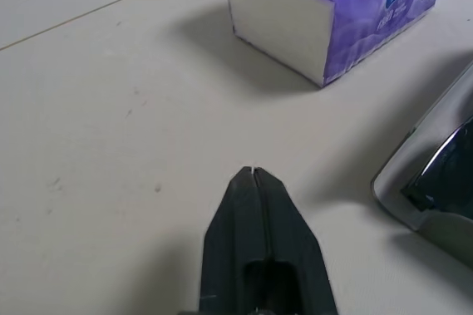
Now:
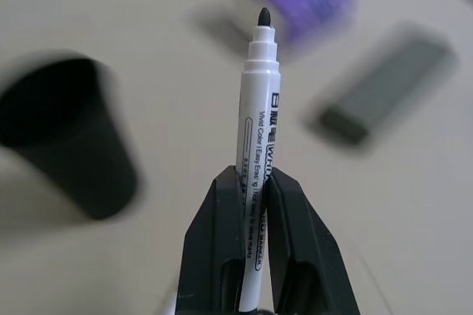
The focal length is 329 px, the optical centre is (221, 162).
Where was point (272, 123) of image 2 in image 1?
moved
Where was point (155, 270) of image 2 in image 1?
out of view
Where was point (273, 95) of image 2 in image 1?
moved
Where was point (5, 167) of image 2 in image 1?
out of view
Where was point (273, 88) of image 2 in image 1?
moved
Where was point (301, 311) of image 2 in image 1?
on the gripper
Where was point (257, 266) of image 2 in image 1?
moved
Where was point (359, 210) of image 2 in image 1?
out of view
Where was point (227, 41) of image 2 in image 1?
[204, 60]
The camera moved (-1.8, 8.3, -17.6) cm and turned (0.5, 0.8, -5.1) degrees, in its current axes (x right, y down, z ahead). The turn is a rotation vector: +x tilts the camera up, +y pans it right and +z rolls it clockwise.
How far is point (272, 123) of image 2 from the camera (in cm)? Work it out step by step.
Same point in image 1: it moved, so can't triangulate
Depth by eye ≈ 11.4 cm
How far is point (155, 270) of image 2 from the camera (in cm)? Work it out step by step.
Same point in image 1: out of view, so can't triangulate
Depth by eye ≈ 28.0 cm
